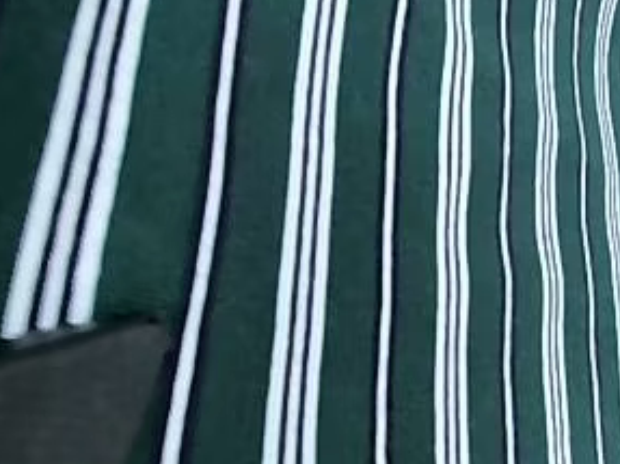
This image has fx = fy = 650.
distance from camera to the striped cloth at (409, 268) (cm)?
Maybe 13.7 centimeters.
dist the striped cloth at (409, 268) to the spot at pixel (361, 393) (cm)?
Roughly 3.0 centimeters.
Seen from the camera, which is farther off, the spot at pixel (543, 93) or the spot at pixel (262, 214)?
The spot at pixel (543, 93), I'd say.
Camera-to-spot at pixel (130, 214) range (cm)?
Roughly 10.5 centimeters from the viewpoint.
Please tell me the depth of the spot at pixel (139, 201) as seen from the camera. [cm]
10.7 centimeters from the camera.
